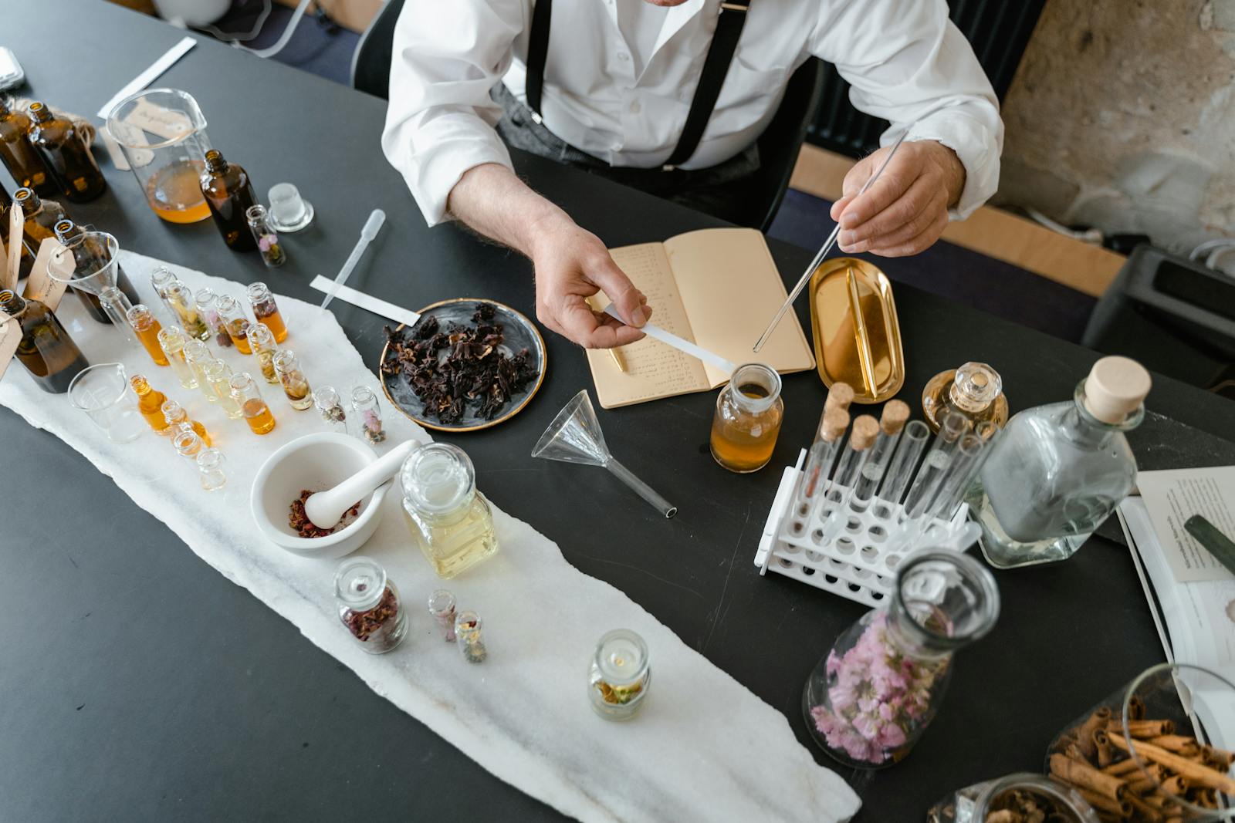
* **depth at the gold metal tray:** 0.93 metres
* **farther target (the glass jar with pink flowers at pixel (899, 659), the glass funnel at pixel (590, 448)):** the glass funnel
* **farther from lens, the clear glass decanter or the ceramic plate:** the ceramic plate
